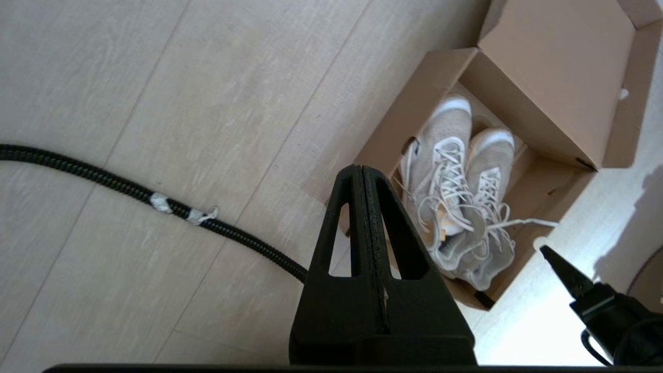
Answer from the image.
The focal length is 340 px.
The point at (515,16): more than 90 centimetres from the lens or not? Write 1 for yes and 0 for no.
0
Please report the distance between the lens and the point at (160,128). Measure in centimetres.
It's about 48.9 centimetres away.
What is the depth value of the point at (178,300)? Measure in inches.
22.7 inches, roughly.
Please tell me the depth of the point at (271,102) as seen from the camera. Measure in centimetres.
Approximately 51.5 centimetres.
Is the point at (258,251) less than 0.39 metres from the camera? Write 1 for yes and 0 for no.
0
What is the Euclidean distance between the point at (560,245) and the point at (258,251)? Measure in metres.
About 0.688 metres apart.
